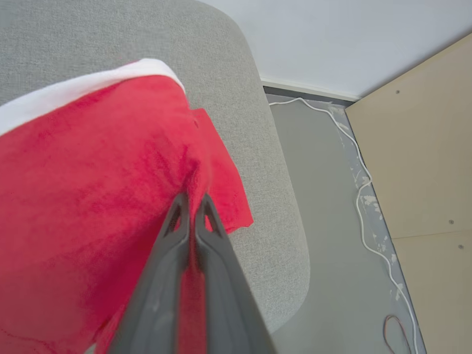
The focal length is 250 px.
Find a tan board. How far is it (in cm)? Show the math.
Location: (434, 122)
Opposite edges: (433, 57), (453, 231)
Size in pixels = √((453 − 433)² + (231 − 57)²) = 175 px
Physical size ≈ 59.7 cm
Distance from the camera = focal length × physical size ÷ size in pixels = 250 × 59.7 ÷ 175 = 85.3 cm
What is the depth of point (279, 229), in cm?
31.5
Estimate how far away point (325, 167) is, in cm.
89.6
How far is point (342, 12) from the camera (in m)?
0.607
